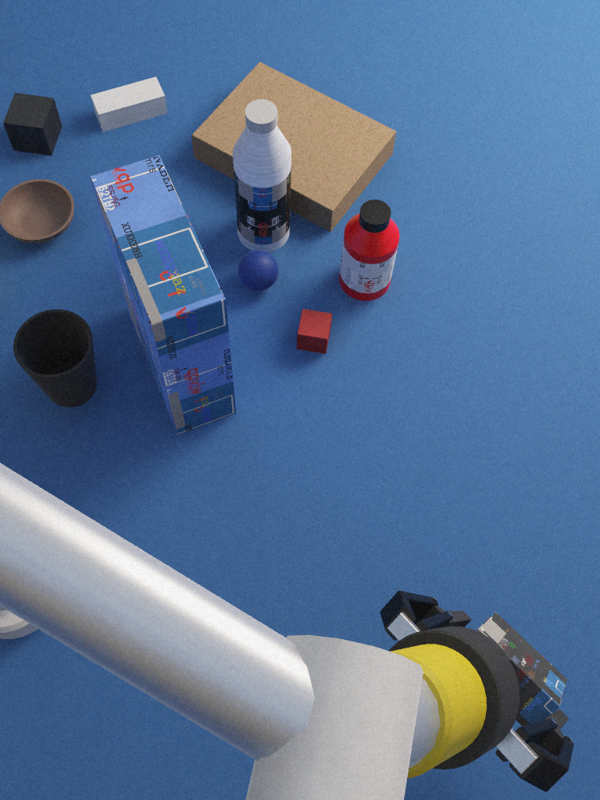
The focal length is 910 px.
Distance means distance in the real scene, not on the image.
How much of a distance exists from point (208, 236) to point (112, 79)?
10.27 inches

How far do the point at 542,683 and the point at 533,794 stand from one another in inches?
6.41

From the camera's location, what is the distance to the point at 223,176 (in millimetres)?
1033

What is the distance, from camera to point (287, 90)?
1.04m

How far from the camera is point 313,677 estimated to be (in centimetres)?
38.7

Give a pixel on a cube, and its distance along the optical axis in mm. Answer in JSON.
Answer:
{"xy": [33, 123], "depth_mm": 1001}

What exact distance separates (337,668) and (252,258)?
612 millimetres

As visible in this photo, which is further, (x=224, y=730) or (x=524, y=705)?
(x=524, y=705)

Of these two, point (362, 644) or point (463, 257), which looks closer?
point (362, 644)

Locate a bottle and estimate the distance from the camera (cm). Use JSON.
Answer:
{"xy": [369, 251], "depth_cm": 89.0}

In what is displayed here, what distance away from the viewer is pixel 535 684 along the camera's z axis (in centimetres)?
64.5

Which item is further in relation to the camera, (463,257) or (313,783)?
(463,257)

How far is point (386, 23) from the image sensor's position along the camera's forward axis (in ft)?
3.76

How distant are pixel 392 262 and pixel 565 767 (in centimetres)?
52.3

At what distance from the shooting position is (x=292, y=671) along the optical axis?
1.265ft

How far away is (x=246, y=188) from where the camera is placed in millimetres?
898

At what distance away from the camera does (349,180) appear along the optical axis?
3.236 feet

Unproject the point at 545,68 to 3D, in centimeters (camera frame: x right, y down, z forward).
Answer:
(30.3, -40.9, 111.8)

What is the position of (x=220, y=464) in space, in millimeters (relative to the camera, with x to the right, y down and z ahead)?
(-77, 63, 880)
